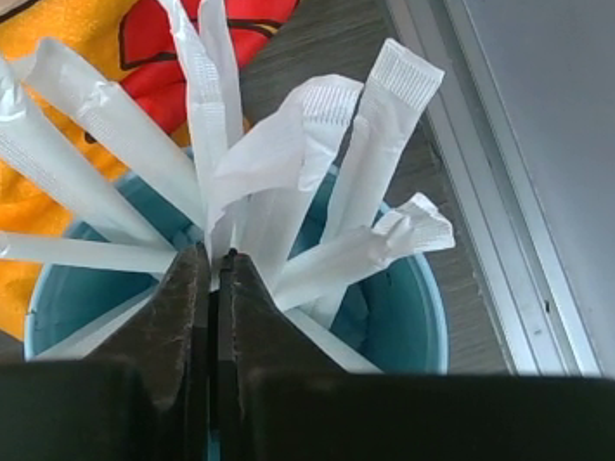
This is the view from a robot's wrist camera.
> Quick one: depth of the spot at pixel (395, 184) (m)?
about 0.360 m
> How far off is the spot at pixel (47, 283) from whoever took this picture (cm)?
about 17.2 cm
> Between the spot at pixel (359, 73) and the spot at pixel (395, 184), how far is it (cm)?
about 6.1 cm
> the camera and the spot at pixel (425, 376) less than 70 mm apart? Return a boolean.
true
